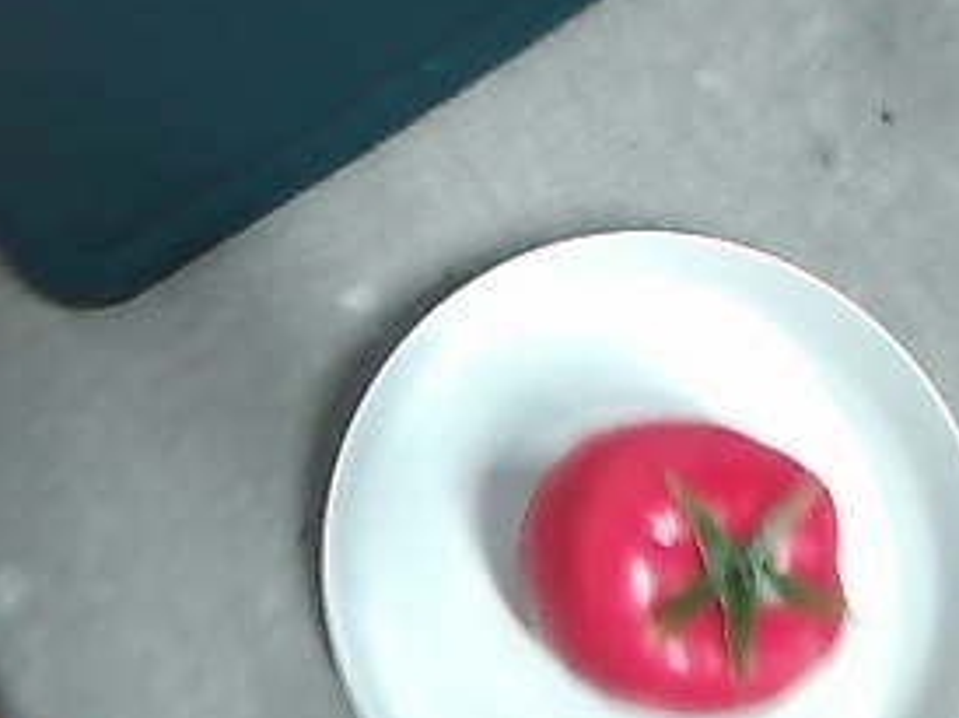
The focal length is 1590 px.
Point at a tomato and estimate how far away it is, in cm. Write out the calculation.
Position in the image: (684, 583)
Edges: (523, 565), (834, 565)
Span in the image = 834 − 523 = 311 px
True span ≈ 7.5 cm
Distance = focal length × true span ÷ span in the image = 1590 × 7.5 ÷ 311 = 38.3 cm
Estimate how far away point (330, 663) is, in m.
0.427
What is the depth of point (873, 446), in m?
0.452
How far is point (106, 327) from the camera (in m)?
0.433
